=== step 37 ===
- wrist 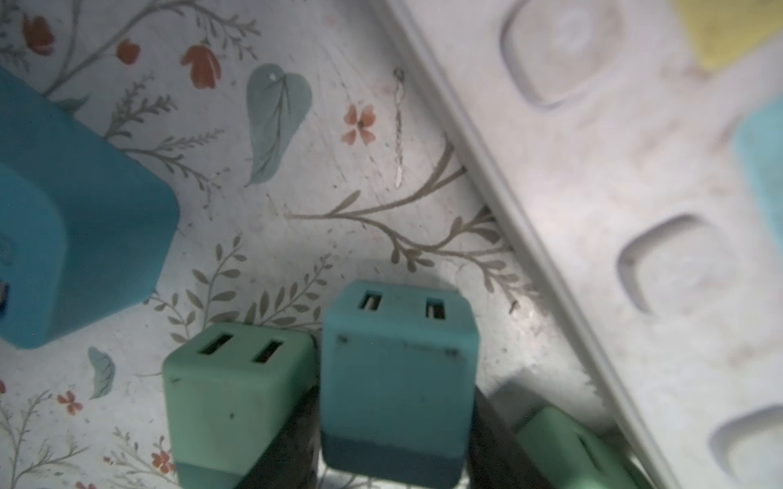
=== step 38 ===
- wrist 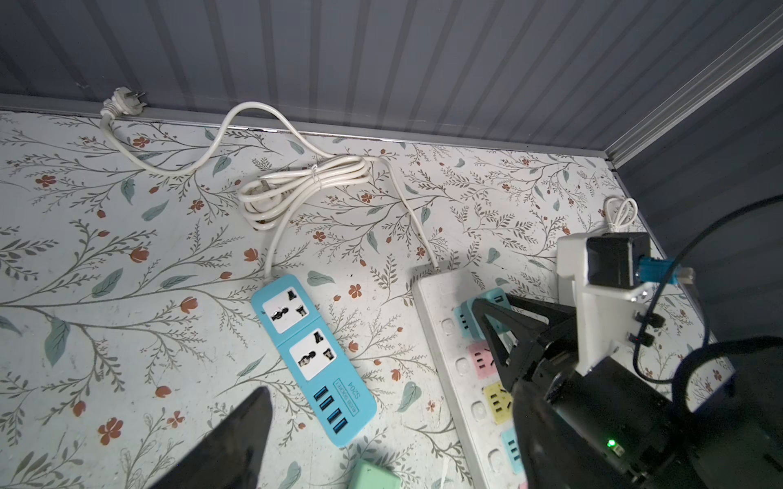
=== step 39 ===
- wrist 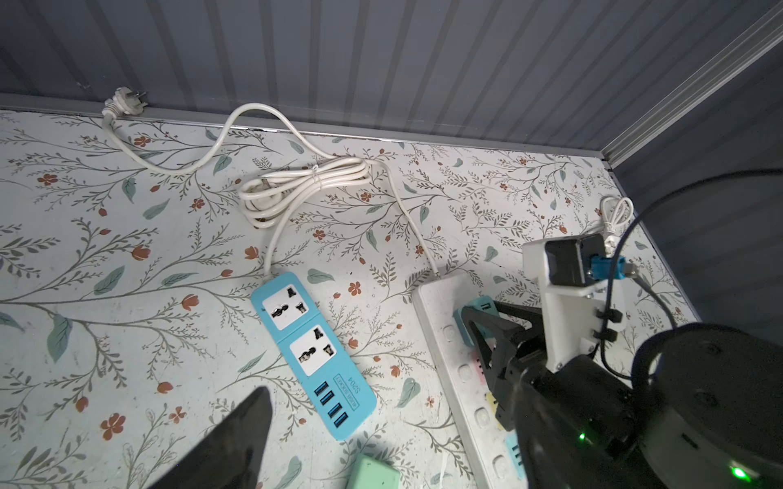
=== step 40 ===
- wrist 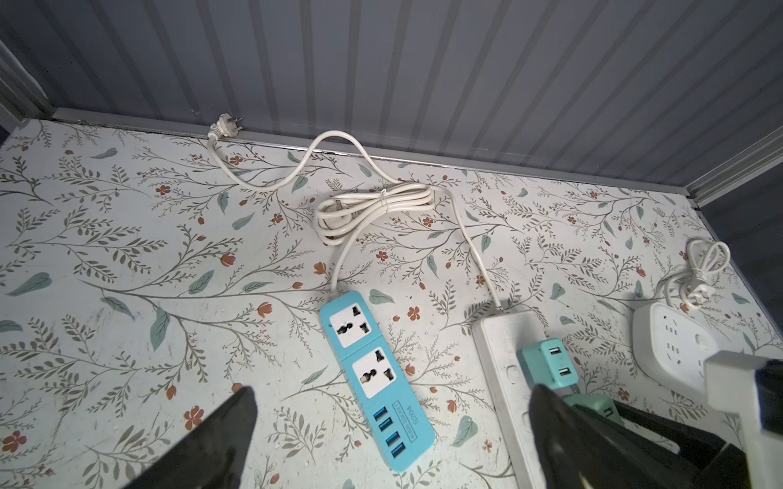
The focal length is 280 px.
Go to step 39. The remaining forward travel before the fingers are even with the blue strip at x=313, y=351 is 14 cm.
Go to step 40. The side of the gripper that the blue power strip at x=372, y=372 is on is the left.
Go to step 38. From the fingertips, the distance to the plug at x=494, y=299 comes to 21 cm.
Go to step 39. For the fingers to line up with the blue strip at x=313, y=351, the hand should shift 7 cm to the left.
